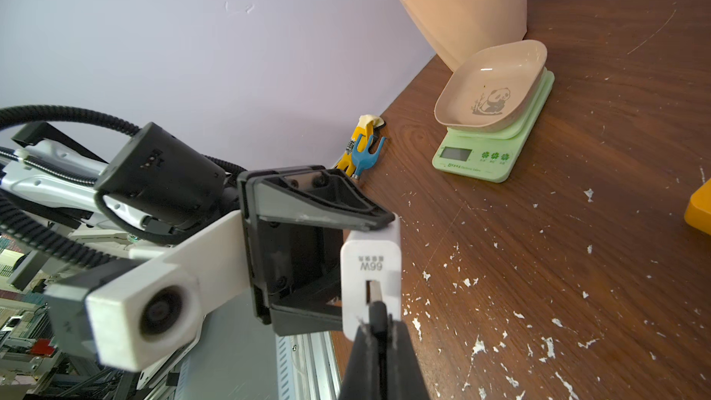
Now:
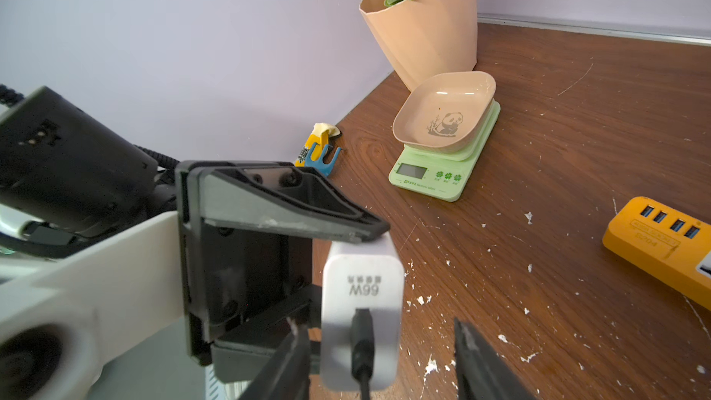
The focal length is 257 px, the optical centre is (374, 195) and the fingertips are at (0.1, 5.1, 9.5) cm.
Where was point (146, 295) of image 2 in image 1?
[226, 270]
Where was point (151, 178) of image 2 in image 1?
[221, 183]
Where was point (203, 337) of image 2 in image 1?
[264, 303]
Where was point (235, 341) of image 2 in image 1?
[286, 305]
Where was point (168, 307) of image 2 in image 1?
[240, 280]
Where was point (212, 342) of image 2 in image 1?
[270, 307]
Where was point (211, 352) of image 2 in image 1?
[270, 313]
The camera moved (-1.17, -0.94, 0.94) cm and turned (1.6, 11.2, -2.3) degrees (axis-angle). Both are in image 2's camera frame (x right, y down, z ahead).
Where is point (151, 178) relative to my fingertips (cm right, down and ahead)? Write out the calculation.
Same point in image 1: (221, 183)
Lens distortion: small
With the camera's turn undone = (221, 183) rotated by (-1.6, -11.2, 2.3) degrees = (144, 181)
Parallax in x = 144 - 151 = -7 px, too small to triangulate
Depth ~ 15.8 cm
Right of the camera ~ -13.8 cm
Down from the camera ~ -0.9 cm
From the fingertips = (right, down, depth) - fingertips = (-13.8, -0.9, 15.8) - (0.1, 5.1, 9.5) = (-13.9, -6.0, 6.3) cm
Would the fingertips close on that exact spot? no
